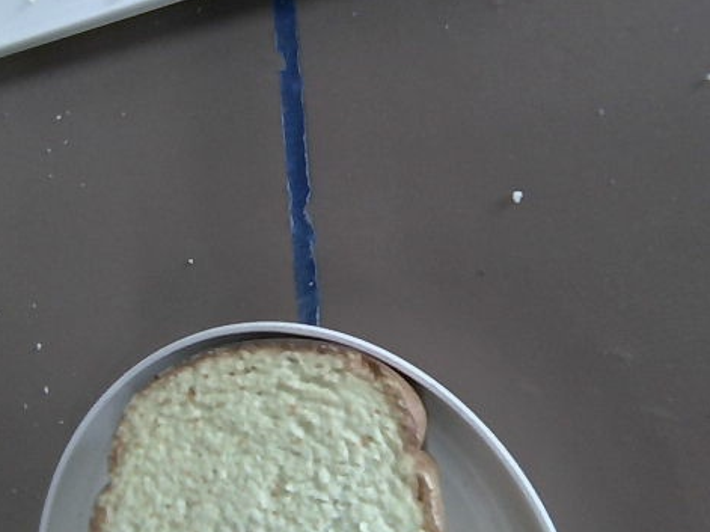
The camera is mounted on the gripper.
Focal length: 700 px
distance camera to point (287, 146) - 270 mm
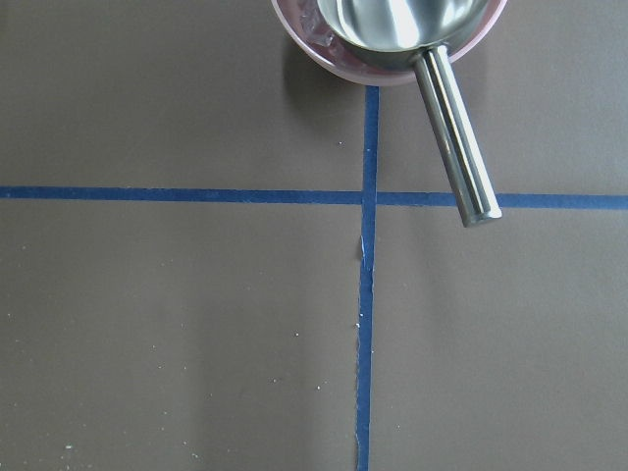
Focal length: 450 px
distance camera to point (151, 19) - 354 mm
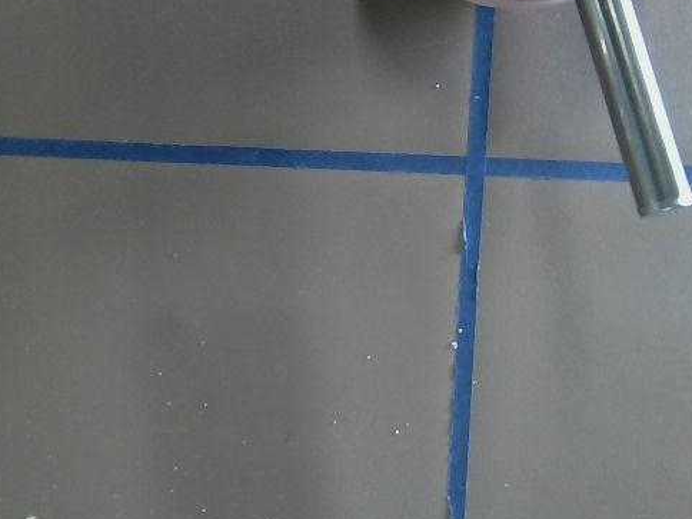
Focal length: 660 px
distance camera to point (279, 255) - 355 mm
